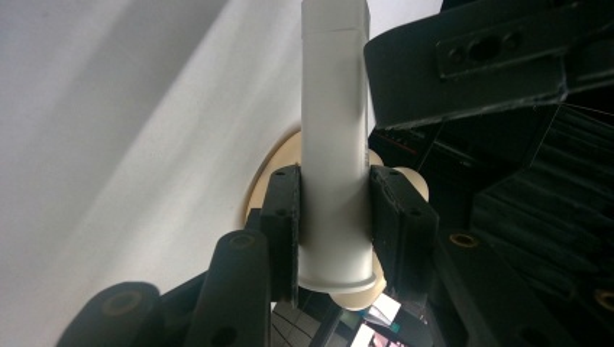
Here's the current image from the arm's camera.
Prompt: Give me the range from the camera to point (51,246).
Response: Estimated at 93 millimetres.

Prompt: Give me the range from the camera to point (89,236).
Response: Estimated at 104 millimetres.

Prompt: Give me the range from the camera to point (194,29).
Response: Estimated at 102 millimetres.

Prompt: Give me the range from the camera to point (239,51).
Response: Estimated at 127 millimetres.

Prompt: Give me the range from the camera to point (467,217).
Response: Estimated at 1790 millimetres.

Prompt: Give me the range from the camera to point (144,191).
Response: Estimated at 117 millimetres.

